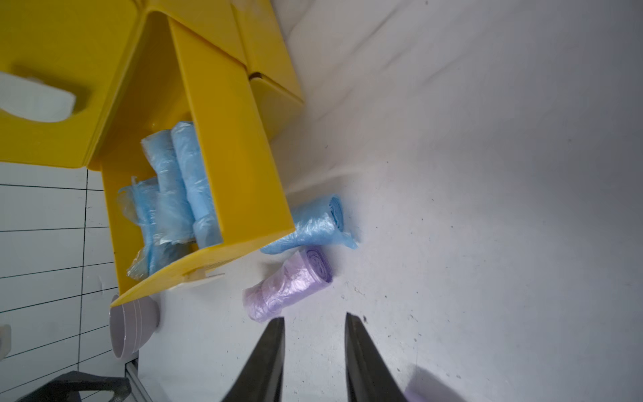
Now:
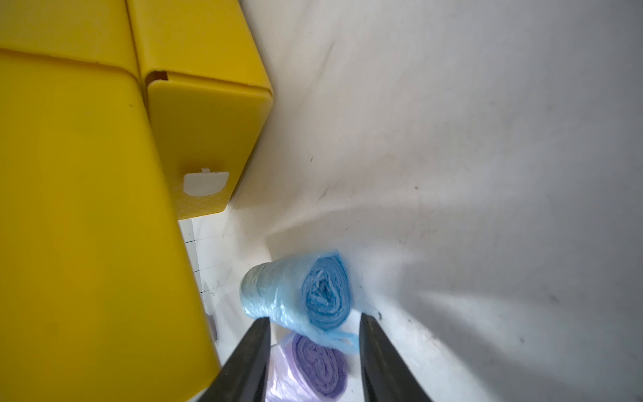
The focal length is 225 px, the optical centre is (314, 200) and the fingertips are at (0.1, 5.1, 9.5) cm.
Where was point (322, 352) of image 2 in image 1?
[318, 262]
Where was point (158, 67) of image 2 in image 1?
[260, 70]
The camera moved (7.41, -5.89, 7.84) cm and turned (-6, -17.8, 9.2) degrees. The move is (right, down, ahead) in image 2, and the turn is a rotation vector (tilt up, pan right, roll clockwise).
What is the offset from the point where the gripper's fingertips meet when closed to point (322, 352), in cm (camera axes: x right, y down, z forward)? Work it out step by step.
In image 1: (318, 262)
Lens distortion: small
Corrected for the turn = (318, 262) rotated by (6, 17.8, -9.2) degrees = (398, 233)
Parallax in y = 233 - 352 = -119 px
Pixels from centre = 233 - 200 = 33 px
Depth = (focal length · move down - pixels from centre · move ahead) / parallax = (225 · (-5.89) - 33 · 7.84) / (-119) = (-1325.25 - 258.72) / (-119) = -1583.97 / (-119) = 13.3 cm
Right of the camera ≈ 0.5 cm
Down from the camera ≈ 8.3 cm
Offset = (right, down, depth) - fingertips = (0.5, 8.3, 13.3) - (0.1, 5.1, 9.5) = (0.4, 3.2, 3.8) cm
Between the fingers? no
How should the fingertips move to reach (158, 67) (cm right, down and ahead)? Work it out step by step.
In image 1: (260, 70)
Lens distortion: small
Corrected for the turn = (260, 70) rotated by (6, 17.8, -9.2) degrees = (307, 48)
Parallax in x = 307 - 158 = 149 px
Pixels from centre = 307 - 314 = -7 px
Depth = (focal length · move right - pixels from centre · move ahead) / parallax = (225 · 7.41 - (-7) · 7.84) / 149 = (1667.25 - (-54.88)) / 149 = 1722.13 / 149 = 11.6 cm
Right of the camera ≈ -8.0 cm
Down from the camera ≈ -6.5 cm
Offset = (right, down, depth) - fingertips = (-8.0, -6.5, 11.6) - (0.1, 5.1, 9.5) = (-8.1, -11.6, 2.1) cm
Between the fingers? no
